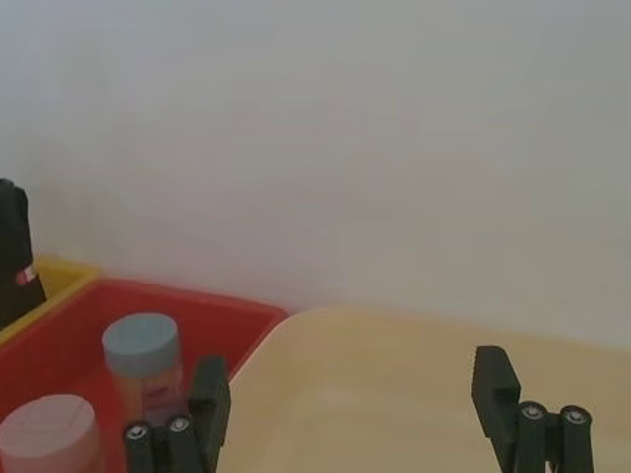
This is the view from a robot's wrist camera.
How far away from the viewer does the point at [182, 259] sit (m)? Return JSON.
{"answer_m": 0.491}
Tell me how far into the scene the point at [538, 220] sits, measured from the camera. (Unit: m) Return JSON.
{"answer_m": 0.371}
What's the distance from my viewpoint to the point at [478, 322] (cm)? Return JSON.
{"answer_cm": 41.2}
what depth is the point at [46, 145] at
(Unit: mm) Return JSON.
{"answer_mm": 496}
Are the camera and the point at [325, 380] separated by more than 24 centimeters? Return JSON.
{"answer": true}
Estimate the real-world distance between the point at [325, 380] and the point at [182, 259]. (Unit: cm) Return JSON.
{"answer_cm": 15.8}
